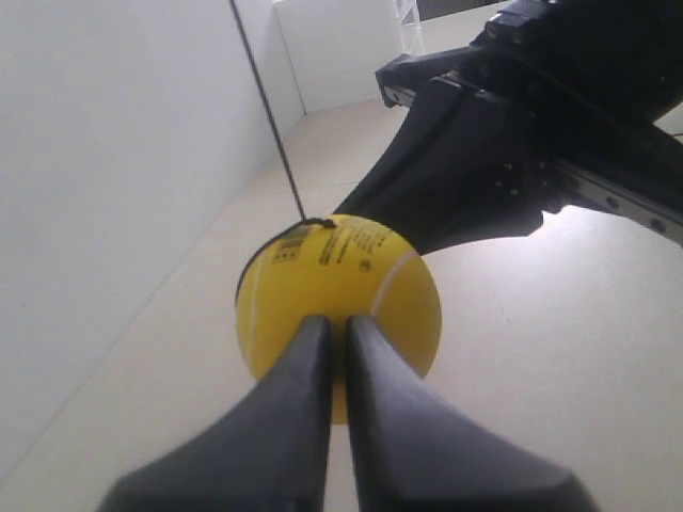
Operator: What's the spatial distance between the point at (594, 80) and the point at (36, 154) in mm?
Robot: Approx. 436mm
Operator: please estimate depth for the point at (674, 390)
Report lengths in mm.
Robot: Approx. 323mm
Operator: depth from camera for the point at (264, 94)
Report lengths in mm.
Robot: Approx. 874mm
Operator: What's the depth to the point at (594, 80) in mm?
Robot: Approx. 198mm
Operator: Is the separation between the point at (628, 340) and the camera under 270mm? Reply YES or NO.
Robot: NO
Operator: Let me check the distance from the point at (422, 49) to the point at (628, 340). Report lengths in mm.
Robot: Approx. 1004mm
